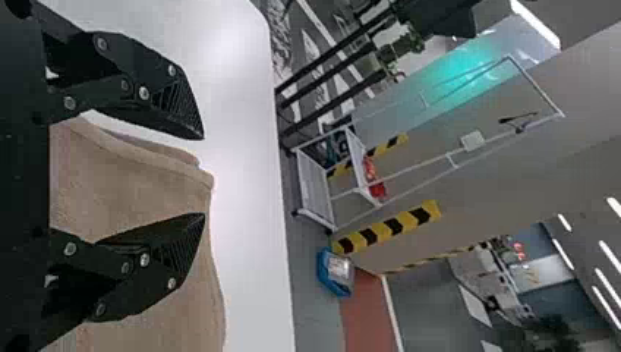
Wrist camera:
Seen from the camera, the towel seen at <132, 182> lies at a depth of 0.29 m.
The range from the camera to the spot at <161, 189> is 0.31 m.
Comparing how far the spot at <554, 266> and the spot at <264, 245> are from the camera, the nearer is the spot at <264, 245>.
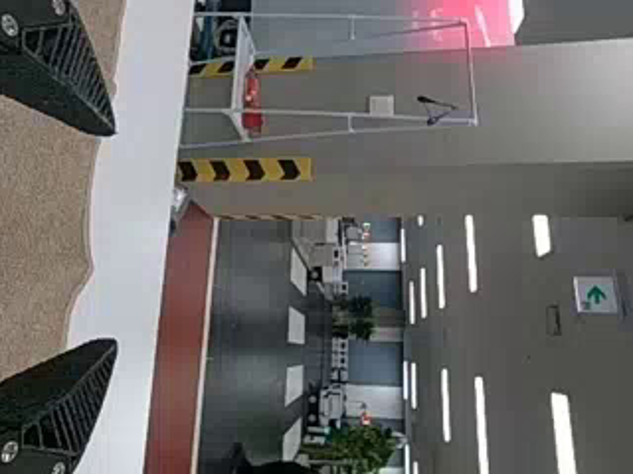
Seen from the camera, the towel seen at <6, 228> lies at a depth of 0.27 m.
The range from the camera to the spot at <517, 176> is 2.25 m.
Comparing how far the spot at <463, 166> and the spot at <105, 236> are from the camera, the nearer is the spot at <105, 236>.
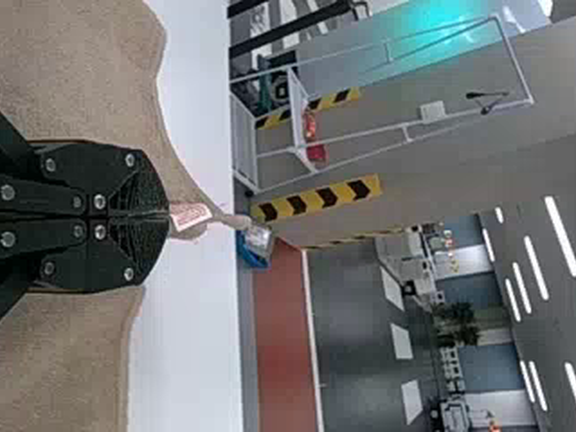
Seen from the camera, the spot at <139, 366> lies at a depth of 0.32 m.
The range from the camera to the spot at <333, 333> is 3.41 m.
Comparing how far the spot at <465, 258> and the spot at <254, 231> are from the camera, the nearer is the spot at <254, 231>.
